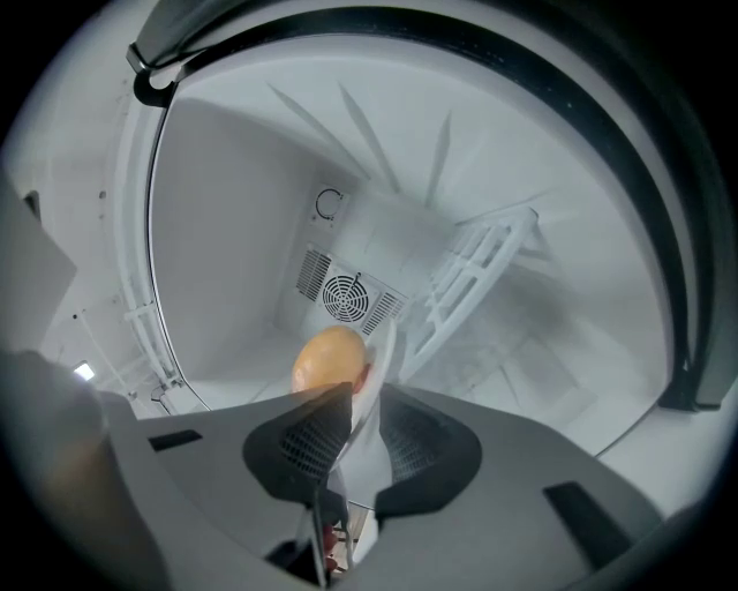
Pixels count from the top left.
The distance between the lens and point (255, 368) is 28.1 cm.
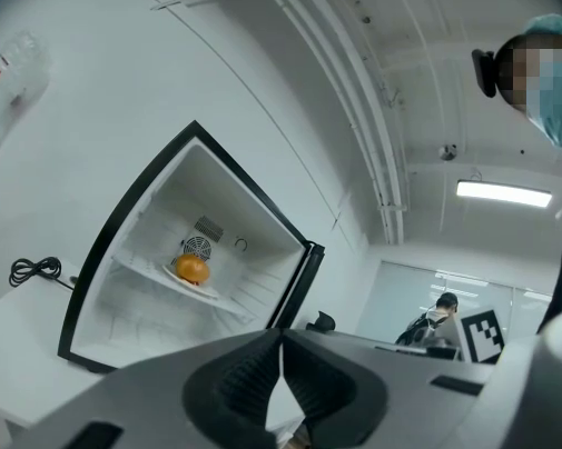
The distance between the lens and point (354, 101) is 132.9 cm.
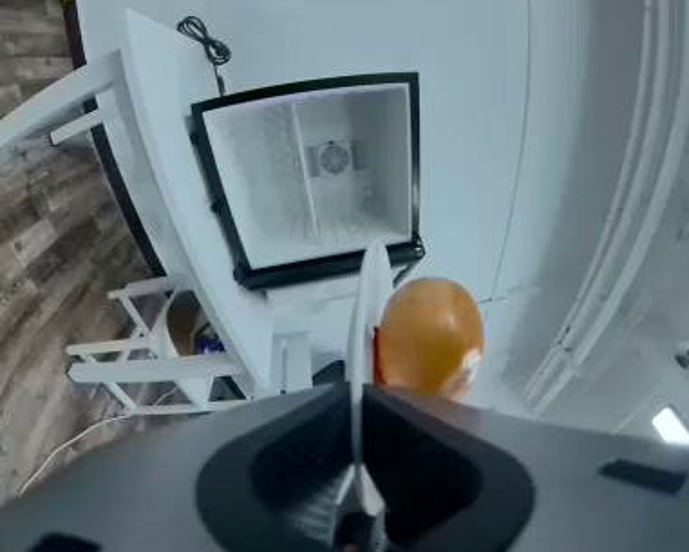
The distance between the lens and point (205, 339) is 95.9 cm.
